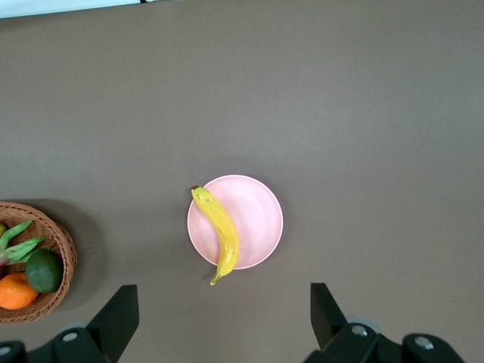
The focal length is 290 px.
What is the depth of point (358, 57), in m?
0.601
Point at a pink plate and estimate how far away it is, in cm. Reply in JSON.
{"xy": [252, 207], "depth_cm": 62.1}
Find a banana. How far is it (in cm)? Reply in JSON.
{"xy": [210, 207], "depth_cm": 57.3}
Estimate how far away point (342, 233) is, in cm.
62.5
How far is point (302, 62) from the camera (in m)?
0.604
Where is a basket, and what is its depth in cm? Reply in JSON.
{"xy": [13, 213], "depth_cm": 57.7}
